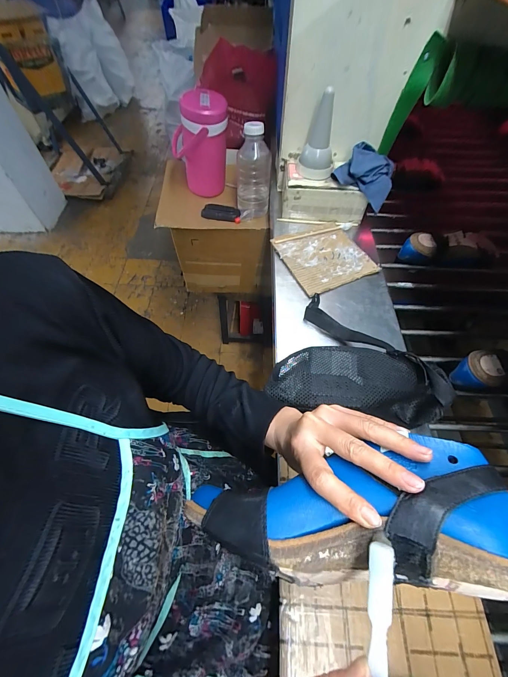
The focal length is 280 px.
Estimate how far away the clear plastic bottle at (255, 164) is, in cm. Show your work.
Edge pixels: (253, 120), (253, 218)
Actual size ≈ 25.9 cm
Size in pixels = 218 - 120 = 98 px
Depth = focal length × actual size / size in pixels = 280 × 25.9 / 98 = 74.0 cm
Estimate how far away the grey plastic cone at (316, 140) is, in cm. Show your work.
Edge pixels: (326, 87), (323, 180)
Actual size ≈ 19.3 cm
Size in pixels = √((326 - 323)² + (180 - 87)²) = 93 px
Depth = focal length × actual size / size in pixels = 280 × 19.3 / 93 = 58.1 cm
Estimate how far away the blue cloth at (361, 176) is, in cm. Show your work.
Edge pixels: (333, 170), (381, 208)
Actual size ≈ 13.4 cm
Size in pixels = √((381 - 333)² + (208 - 170)²) = 61 px
Depth = focal length × actual size / size in pixels = 280 × 13.4 / 61 = 61.5 cm
